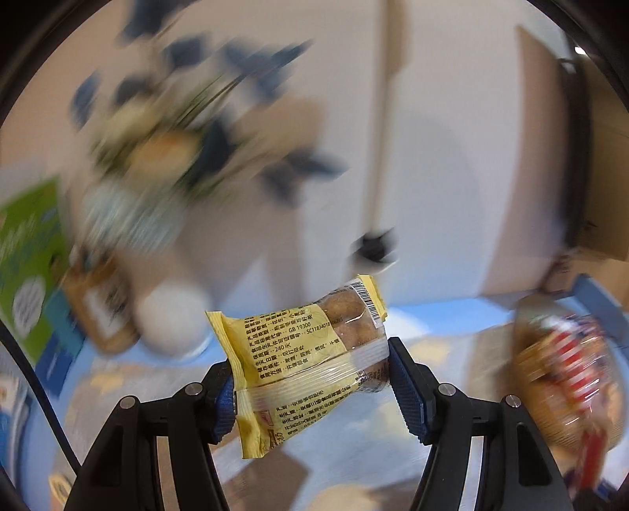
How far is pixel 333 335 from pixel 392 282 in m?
0.259

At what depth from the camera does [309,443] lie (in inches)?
6.88

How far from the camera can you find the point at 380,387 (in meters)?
0.101

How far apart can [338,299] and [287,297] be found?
224 mm

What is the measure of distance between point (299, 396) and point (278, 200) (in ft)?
0.697

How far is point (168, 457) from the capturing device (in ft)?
0.468

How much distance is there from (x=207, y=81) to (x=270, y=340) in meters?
0.190

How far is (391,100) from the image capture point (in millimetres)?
143

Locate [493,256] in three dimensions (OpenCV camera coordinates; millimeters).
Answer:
(308, -35, 331)

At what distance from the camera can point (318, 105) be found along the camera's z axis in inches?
7.79

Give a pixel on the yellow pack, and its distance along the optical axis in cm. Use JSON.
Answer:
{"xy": [303, 354], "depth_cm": 9.1}

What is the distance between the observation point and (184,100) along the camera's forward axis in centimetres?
13.1

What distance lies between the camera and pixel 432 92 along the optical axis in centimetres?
19.2

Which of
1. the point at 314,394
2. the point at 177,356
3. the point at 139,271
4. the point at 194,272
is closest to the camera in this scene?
the point at 314,394

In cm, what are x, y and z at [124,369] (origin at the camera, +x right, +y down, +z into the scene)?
(-23.6, 11.5, 21.4)

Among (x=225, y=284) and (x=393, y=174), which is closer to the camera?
(x=393, y=174)

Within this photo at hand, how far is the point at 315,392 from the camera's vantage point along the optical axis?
86 millimetres

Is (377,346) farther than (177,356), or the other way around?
(177,356)
